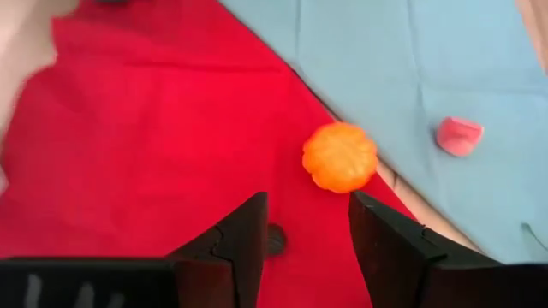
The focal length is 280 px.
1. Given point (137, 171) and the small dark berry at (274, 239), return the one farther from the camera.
point (137, 171)
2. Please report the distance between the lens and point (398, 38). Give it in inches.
~10.3 in
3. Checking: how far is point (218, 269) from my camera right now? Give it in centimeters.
~4.9 cm
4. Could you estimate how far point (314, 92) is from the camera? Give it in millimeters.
~236 mm
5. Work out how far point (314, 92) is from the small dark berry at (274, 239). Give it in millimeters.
~127 mm
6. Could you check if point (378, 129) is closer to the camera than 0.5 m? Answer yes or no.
yes
